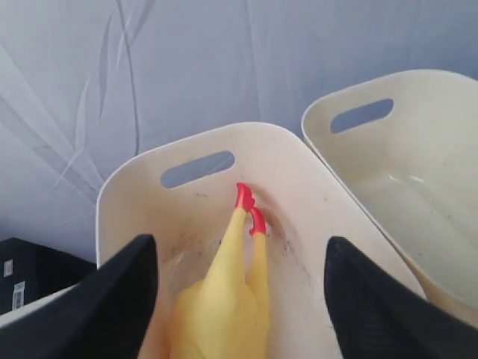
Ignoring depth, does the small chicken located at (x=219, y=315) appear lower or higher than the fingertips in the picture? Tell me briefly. In the picture, the small chicken located at (x=219, y=315) appears lower than the fingertips.
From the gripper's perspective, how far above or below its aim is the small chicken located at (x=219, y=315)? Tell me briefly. The small chicken located at (x=219, y=315) is 12.2 cm down.
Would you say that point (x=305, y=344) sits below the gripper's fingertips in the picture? Yes.
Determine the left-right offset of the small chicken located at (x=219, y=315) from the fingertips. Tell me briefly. Maybe 1.5 cm left.
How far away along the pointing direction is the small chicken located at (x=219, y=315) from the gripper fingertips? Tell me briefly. About 10.7 cm along the axis.
